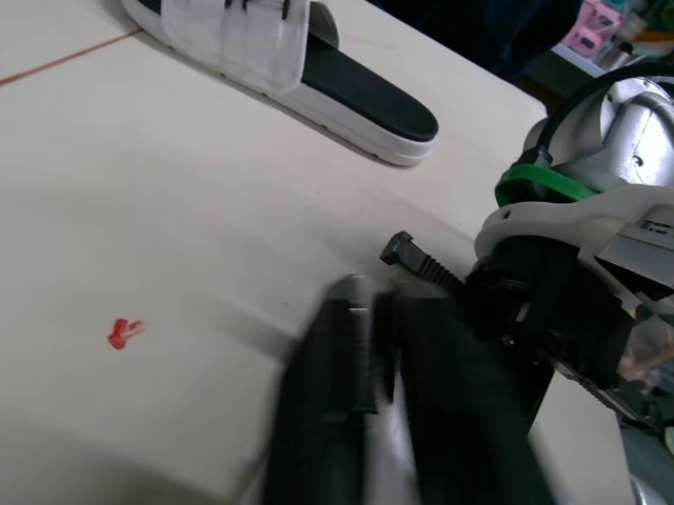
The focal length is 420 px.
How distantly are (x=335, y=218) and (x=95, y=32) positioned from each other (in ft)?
0.679

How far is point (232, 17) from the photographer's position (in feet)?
0.903

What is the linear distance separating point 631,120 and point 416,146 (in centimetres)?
15.3

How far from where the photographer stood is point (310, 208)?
0.251 m

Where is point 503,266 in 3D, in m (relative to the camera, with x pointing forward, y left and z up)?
(0.162, -0.065, -0.006)

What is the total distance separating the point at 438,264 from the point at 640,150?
99 millimetres

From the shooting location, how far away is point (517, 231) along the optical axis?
0.546 ft

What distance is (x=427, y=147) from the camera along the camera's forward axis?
32.2 cm

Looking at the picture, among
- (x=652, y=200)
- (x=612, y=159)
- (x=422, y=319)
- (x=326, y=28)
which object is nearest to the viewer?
(x=422, y=319)

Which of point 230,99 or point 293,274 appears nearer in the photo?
point 293,274

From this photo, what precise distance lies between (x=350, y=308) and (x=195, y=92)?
25.3cm

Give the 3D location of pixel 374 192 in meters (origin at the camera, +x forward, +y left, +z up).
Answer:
(0.292, -0.026, 0.042)

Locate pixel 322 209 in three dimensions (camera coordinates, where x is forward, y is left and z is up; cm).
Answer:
(25.5, 1.0, 2.6)

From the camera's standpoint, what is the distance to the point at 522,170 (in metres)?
0.174

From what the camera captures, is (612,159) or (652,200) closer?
(652,200)

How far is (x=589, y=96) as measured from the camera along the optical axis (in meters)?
0.182

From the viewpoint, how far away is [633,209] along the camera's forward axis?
12.3cm

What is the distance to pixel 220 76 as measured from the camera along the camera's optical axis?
0.995 ft

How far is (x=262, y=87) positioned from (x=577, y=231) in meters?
0.239

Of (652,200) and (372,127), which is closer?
(652,200)

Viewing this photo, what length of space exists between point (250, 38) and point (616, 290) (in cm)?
26.5

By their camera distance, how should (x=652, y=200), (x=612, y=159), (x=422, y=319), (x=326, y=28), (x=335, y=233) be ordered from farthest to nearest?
(x=326, y=28) > (x=335, y=233) > (x=612, y=159) > (x=652, y=200) > (x=422, y=319)

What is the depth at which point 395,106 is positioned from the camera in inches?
12.94
